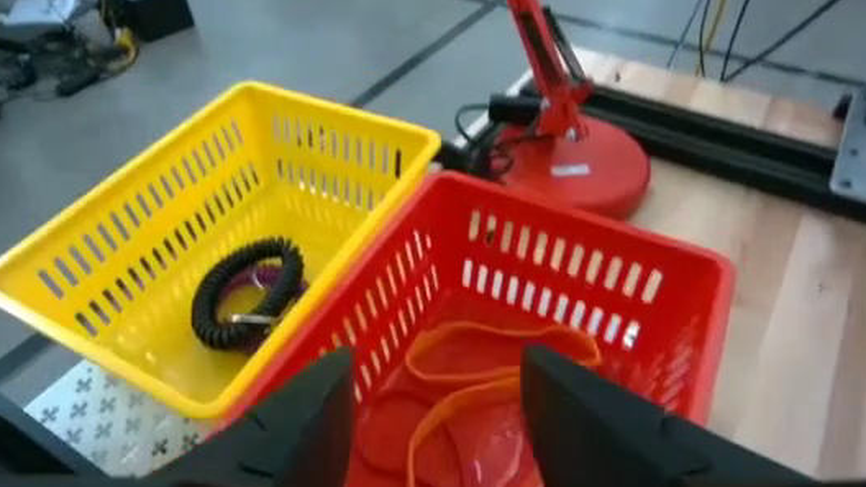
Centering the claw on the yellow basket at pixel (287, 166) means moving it 0.07 meters to the left and 0.01 meters up.
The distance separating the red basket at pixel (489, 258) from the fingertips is 0.12 meters.
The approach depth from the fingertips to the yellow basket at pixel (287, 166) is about 0.19 meters.
